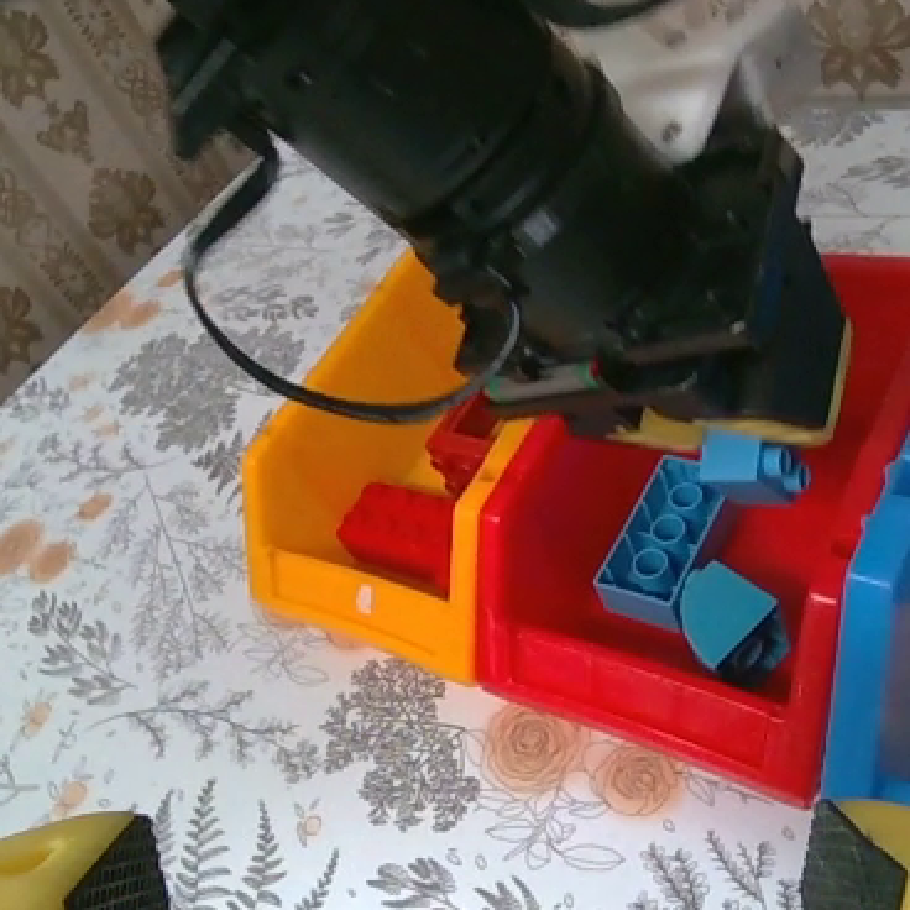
For moving the blue brick at (738,634) to the blue lego at (748,471), state the direction in the image: up or down. Answer in JSON. Answer: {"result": "up"}
From what you can see, is the blue brick at (738,634) too wide to fit between fingers opened to 2 cm? Answer in JSON. Answer: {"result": true}
To be horizontally centred in the wrist-camera photo, does the blue brick at (738,634) need to move right or left? Answer in JSON. Answer: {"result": "left"}
With the gripper camera fixed, should the blue lego at (748,471) be shifted right or left to centre it horizontally? Answer in JSON. Answer: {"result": "left"}
